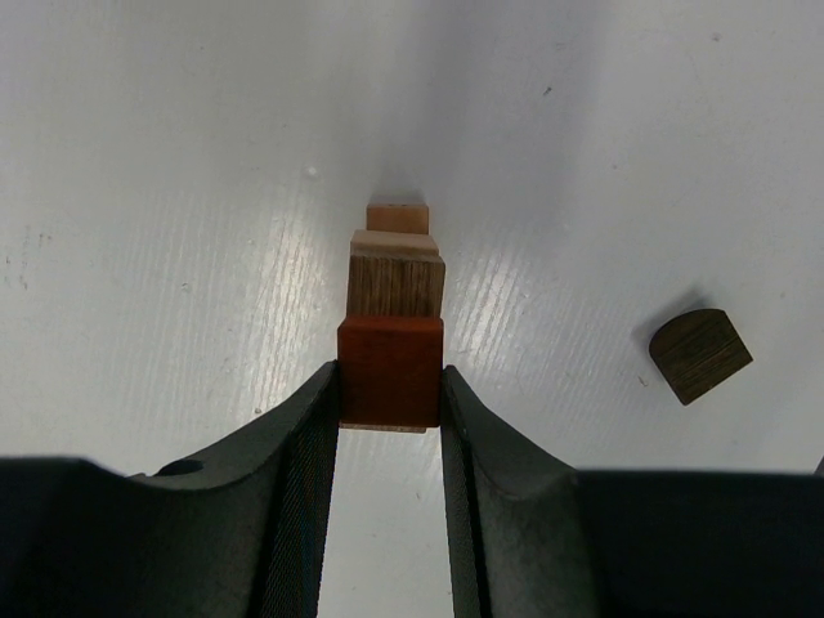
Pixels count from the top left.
(1) In a depth visualization where nearer surfaces are drawn brighter, which would appear brighter, the reddish-brown wood block at pixel (390, 357) or the dark brown block at pixel (697, 348)?
Solution: the reddish-brown wood block
(2) Measuring each object's horizontal distance from the right edge of the image, which is farther, the dark brown block at pixel (697, 348) or the tan block at pixel (384, 218)?
Solution: the tan block
(3) In the camera image, which way does the gripper travel when it goes straight from the reddish-brown wood block at pixel (390, 357) over to the dark brown block at pixel (697, 348): left or right?
Solution: right
